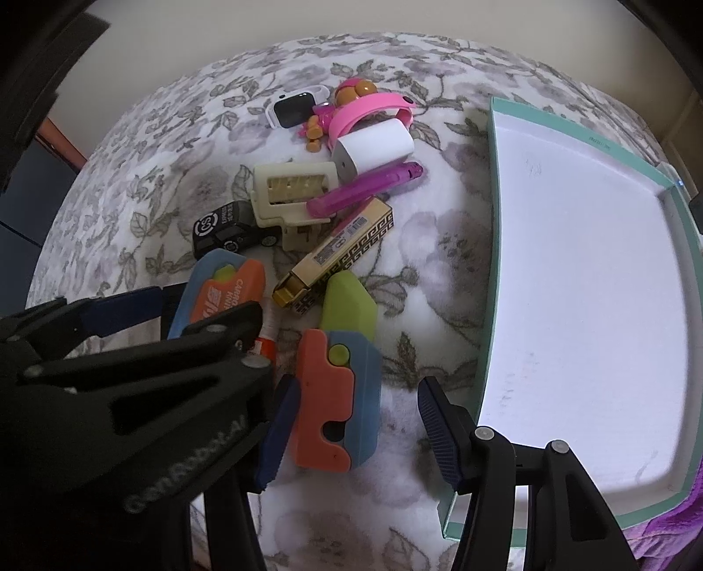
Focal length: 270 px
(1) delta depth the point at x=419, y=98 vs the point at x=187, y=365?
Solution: 12.4 cm
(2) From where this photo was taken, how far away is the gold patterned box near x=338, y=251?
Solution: 13.7 cm
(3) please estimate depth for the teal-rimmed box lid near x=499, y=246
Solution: 11.3 cm
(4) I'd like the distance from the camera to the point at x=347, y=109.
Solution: 13.6 cm
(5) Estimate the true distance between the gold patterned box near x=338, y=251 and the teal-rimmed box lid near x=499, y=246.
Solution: 8.0 cm
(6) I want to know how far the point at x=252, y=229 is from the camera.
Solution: 15.3 cm
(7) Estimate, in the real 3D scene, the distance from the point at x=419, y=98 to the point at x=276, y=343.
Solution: 24.2 cm
